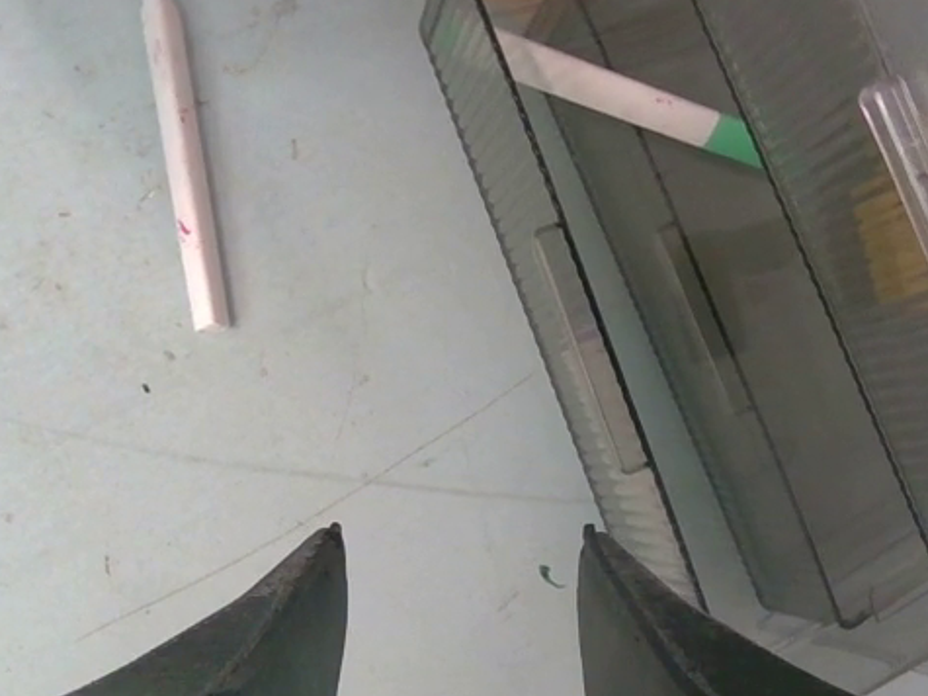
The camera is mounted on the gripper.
To grab the plain white marker at (x=184, y=176) from the side while staying clear of the green-tipped white pen at (x=551, y=71), approach from its left or right side, camera's view? Answer in JSON. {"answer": "left"}
To set a cup at the far right of the pair in the image, next to which object should it go, the green-tipped white pen at (x=551, y=71) or the plain white marker at (x=184, y=176)? Answer in JSON. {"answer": "the green-tipped white pen"}
